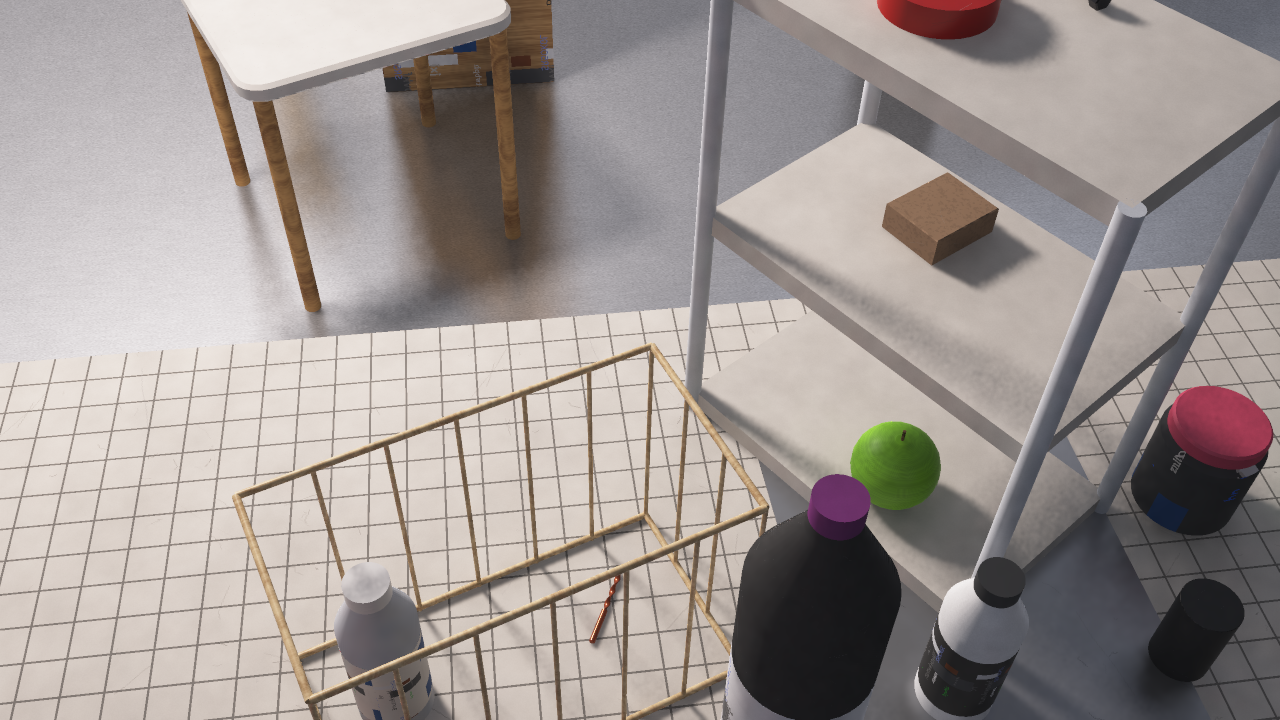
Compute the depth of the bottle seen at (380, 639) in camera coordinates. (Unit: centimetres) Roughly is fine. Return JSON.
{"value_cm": 79}
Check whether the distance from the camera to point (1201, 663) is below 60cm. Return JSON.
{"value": false}
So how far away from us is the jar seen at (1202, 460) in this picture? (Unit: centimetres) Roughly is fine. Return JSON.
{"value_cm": 93}
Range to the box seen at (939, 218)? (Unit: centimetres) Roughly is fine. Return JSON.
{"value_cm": 88}
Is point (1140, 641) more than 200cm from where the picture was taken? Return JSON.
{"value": false}
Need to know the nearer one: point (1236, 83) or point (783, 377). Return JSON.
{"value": "point (1236, 83)"}
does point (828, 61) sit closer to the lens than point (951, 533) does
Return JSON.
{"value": false}
